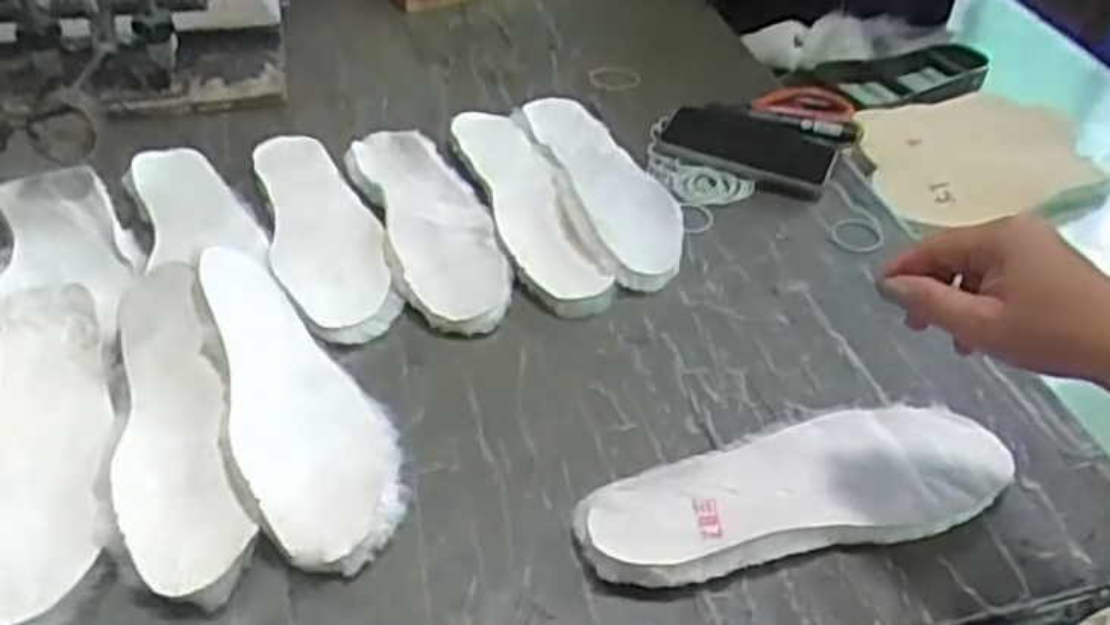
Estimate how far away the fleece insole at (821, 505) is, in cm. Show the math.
Endpoints: (574, 538), (1010, 452)
Actual size: about 27.6 cm
Apparent size = sqrt((1010 - 574)^2 + (538 - 452)^2) = 444 px
Focal length: about 920 px
Distance = focal length * actual size / apparent size = 920 * 27.6 / 444 = 57.2 cm
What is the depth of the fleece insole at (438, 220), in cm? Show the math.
Endpoints: (390, 131), (479, 334)
Actual size: about 18.1 cm
Apparent size = sqrt((479 - 390)^2 + (334 - 131)^2) = 222 px
Distance = focal length * actual size / apparent size = 920 * 18.1 / 222 = 75.0 cm
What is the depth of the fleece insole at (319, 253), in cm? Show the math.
Endpoints: (296, 135), (357, 344)
Actual size: about 17.6 cm
Apparent size = sqrt((357 - 296)^2 + (344 - 135)^2) = 218 px
Distance = focal length * actual size / apparent size = 920 * 17.6 / 218 = 74.3 cm
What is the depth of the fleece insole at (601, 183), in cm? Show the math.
Endpoints: (530, 101), (673, 277)
Actual size: about 19.7 cm
Apparent size = sqrt((673 - 530)^2 + (277 - 101)^2) = 227 px
Distance = focal length * actual size / apparent size = 920 * 19.7 / 227 = 79.8 cm
